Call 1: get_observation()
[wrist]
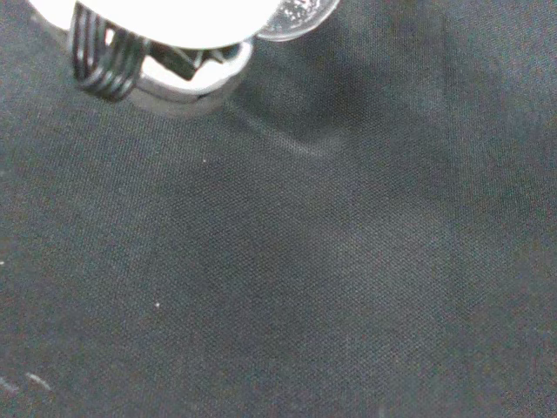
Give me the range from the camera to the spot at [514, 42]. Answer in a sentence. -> The z-distance from the camera to the spot at [514, 42] is 7.0in.
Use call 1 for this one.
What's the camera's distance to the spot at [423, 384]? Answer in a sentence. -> The picture puts the spot at [423, 384] at a depth of 5.1in.
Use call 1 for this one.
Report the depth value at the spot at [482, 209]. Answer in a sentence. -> From the lens, the spot at [482, 209] is about 5.9in away.
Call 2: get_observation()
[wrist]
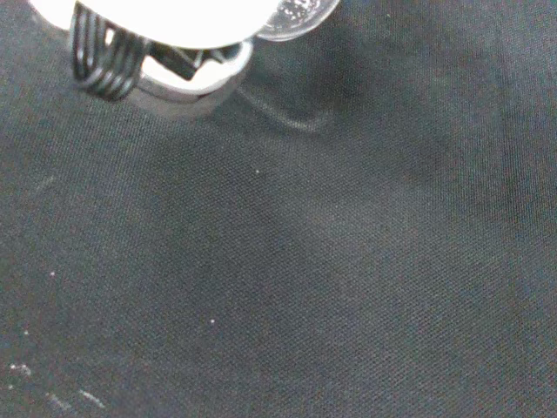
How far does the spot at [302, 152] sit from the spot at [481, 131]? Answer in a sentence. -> The 3D distance between the spot at [481, 131] and the spot at [302, 152] comes to 2.1in.
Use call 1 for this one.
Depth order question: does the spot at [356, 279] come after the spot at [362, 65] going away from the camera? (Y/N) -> N
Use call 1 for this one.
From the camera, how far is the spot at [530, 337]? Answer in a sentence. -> The spot at [530, 337] appears at a camera distance of 5.4in.
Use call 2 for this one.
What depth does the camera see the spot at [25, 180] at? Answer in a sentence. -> The range from the camera to the spot at [25, 180] is 4.9in.
